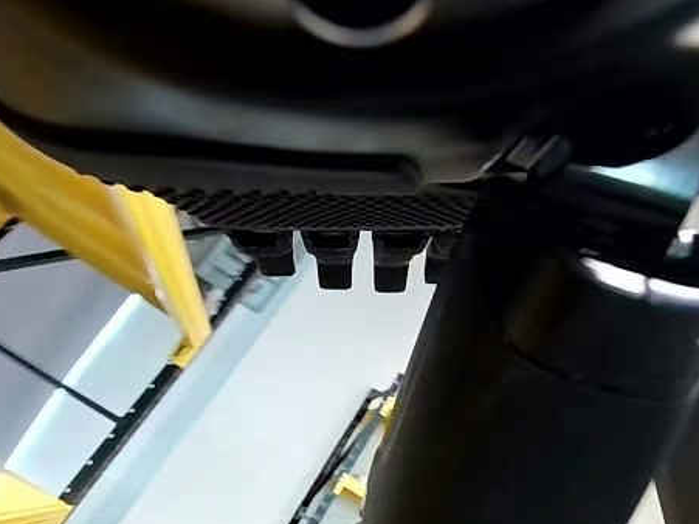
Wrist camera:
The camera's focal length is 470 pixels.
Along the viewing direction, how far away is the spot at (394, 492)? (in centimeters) 7.8
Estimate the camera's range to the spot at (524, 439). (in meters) 0.065
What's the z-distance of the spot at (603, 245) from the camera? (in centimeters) 6.1
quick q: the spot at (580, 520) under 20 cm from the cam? yes
